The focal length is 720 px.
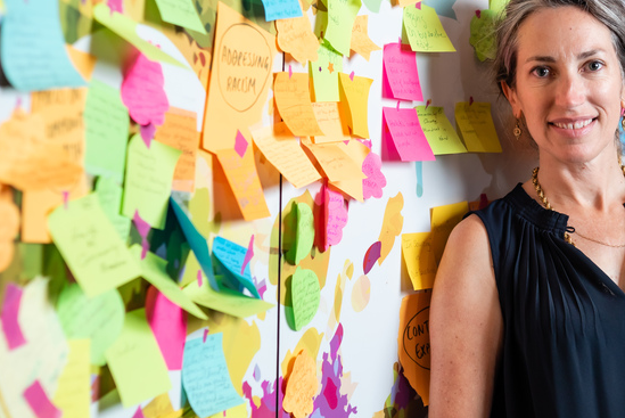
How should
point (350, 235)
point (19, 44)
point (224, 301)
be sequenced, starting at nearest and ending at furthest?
1. point (19, 44)
2. point (224, 301)
3. point (350, 235)

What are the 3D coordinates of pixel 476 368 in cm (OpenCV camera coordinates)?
(27, 26, 117)

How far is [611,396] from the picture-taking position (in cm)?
113

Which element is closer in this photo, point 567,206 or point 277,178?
point 277,178

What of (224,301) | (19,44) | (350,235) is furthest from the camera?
(350,235)

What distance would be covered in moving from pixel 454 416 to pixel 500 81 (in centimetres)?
60

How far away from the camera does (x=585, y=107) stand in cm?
117

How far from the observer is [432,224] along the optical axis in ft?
4.19

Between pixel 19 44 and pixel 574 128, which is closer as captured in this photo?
pixel 19 44

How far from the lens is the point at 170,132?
85 cm

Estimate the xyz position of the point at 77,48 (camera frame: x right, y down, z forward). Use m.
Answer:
(-0.23, -0.16, 0.74)

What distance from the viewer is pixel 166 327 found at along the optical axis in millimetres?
864

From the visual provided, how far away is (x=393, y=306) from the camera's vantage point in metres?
1.22

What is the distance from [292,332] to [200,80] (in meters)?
0.38

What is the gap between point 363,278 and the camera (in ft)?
3.83

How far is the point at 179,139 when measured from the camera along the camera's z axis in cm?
86

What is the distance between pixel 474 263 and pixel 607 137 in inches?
12.9

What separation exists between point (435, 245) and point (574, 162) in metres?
0.28

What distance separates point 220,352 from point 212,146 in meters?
0.26

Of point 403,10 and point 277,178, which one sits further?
point 403,10

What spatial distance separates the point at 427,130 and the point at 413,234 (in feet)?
0.60

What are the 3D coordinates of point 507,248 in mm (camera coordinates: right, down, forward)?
(332, 68, 1201)

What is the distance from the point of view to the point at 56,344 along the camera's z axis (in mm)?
742
